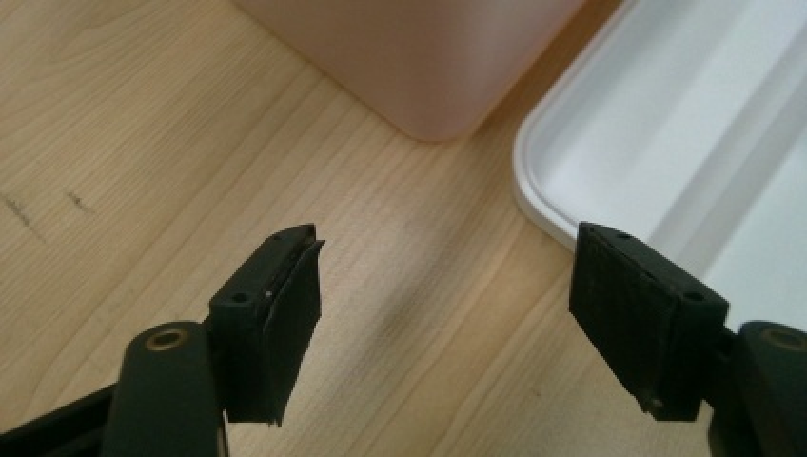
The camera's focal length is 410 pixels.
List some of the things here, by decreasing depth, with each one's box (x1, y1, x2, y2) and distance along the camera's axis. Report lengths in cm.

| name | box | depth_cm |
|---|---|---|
| white plastic tray | [514, 0, 807, 329] | 17.4 |
| pink plastic container | [236, 0, 584, 141] | 13.2 |

